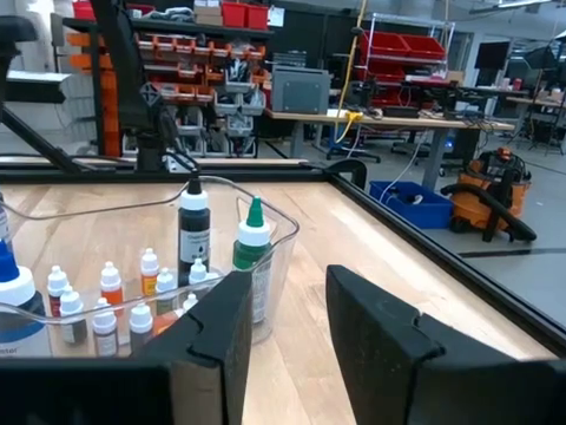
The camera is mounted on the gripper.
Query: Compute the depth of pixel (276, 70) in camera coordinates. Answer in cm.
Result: Somewhere near 215.2 centimetres.
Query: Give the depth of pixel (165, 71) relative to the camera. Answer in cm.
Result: Roughly 213.9 centimetres.
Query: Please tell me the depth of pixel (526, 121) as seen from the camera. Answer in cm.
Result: It's roughly 497.2 centimetres from the lens.
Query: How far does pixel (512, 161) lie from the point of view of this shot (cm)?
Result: The camera is 246.0 centimetres from pixel (512, 161).
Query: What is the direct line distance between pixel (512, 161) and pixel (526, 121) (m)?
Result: About 3.089 metres.
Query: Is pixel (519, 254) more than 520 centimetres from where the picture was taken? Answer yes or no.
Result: No.
